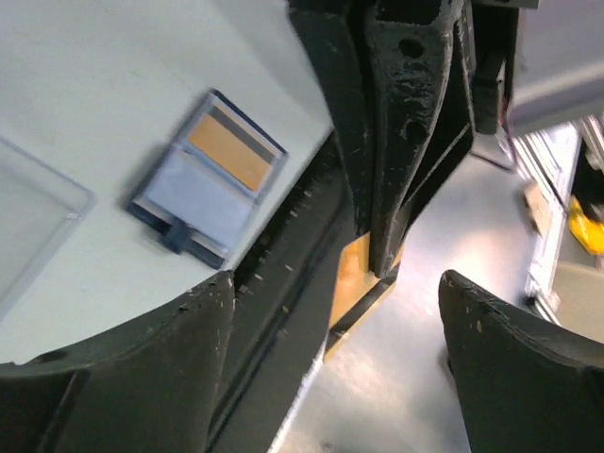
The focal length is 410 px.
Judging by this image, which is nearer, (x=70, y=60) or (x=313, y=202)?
(x=70, y=60)

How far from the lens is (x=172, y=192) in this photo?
377mm

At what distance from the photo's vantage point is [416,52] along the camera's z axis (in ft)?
0.36

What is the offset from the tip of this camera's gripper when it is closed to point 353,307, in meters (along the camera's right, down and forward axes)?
(0.010, 0.016, 0.029)

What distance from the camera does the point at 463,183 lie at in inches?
26.84

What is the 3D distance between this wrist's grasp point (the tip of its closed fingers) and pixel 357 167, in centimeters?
4.4

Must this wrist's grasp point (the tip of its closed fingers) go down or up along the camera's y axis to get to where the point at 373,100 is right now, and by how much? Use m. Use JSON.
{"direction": "up", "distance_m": 0.062}

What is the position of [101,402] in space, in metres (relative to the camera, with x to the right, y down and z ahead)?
(-0.033, 0.029, 0.070)

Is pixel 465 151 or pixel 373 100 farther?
pixel 465 151

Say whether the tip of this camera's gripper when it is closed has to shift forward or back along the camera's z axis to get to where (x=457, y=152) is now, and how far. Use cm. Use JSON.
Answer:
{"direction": "forward", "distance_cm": 3.2}

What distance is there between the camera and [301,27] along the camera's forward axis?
12.2 cm

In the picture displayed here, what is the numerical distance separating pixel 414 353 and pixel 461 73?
0.49 m

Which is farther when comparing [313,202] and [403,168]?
[313,202]

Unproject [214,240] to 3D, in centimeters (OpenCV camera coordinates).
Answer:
(-8.2, 1.3, 39.6)

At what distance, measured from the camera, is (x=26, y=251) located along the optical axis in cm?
32.1

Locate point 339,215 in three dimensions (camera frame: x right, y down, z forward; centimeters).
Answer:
(4.7, -1.3, 50.5)

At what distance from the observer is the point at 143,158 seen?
381 mm

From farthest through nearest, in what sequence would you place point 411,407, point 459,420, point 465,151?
1. point 459,420
2. point 411,407
3. point 465,151

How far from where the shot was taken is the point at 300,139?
487mm

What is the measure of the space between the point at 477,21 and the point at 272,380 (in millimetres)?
373

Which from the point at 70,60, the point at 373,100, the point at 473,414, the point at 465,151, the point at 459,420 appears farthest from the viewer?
the point at 459,420

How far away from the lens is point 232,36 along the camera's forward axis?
0.45m

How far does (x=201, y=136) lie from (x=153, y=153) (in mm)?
49

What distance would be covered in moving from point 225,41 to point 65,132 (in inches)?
7.60

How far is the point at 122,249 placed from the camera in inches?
14.14

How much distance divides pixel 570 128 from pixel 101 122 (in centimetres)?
113.8

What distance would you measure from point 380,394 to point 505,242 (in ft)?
1.36
